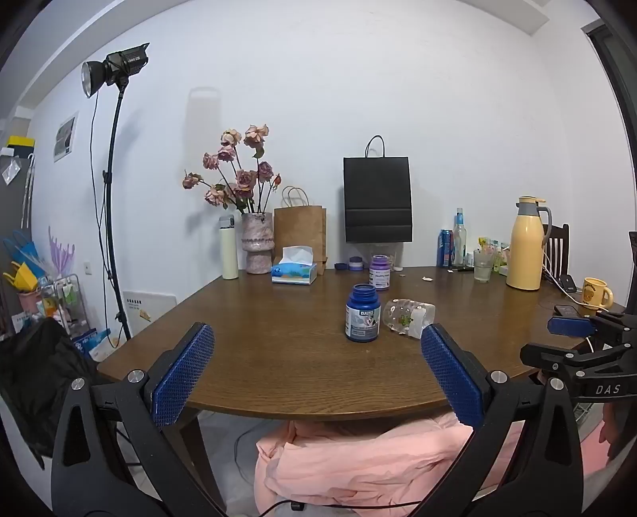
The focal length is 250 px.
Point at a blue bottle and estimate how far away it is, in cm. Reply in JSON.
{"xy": [362, 313], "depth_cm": 41.1}
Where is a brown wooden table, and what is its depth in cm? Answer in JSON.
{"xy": [279, 358], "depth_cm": 37.8}
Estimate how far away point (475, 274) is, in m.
0.753
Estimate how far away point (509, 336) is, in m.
0.363
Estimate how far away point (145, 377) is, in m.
0.061
